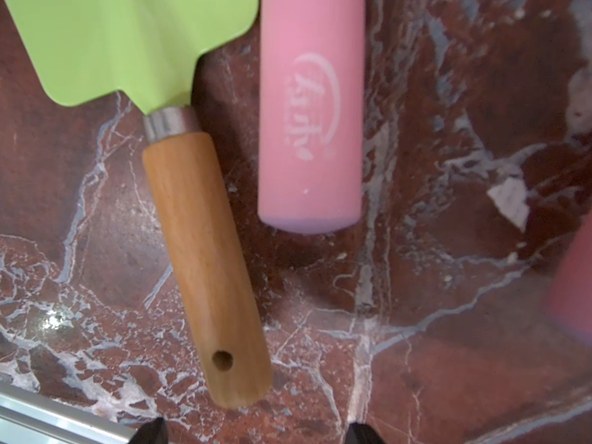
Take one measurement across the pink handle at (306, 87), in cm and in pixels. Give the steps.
Actual span ≈ 2.3 cm
Edges: (259, 87), (363, 88)
Span in pixels = √((363 − 259)² + (88 − 87)²) = 104 px
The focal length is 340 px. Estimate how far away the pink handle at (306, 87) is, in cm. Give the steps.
Depth = focal length × actual span / span in pixels = 340 × 2.3 / 104 = 7.5 cm
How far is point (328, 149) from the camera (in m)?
0.073
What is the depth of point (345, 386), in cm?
14.0
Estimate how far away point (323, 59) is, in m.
0.071
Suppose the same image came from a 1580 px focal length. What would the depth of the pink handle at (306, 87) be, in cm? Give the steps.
Depth = focal length × actual span / span in pixels = 1580 × 2.3 / 104 = 34.9 cm
